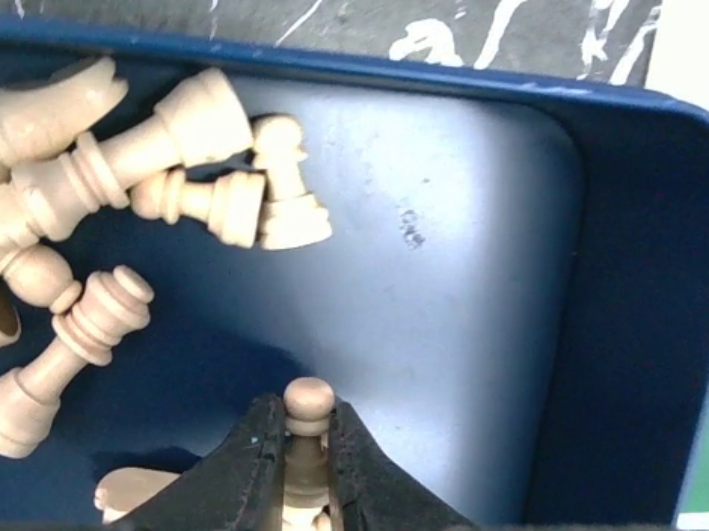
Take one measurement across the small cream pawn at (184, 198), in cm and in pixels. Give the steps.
Actual size: about 2.7 cm
Endpoints: (133, 189), (259, 212)
Size in pixels = sqrt((259 - 133)^2 + (212 - 189)^2) = 128 px
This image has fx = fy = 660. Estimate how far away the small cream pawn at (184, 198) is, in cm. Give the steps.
Depth = focal length * actual size / size in pixels = 660 * 2.7 / 128 = 13.9 cm
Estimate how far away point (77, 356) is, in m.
0.143
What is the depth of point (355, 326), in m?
0.162
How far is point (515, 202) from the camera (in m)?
0.158
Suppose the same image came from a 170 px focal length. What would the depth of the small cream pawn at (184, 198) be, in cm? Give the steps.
Depth = focal length * actual size / size in pixels = 170 * 2.7 / 128 = 3.6 cm
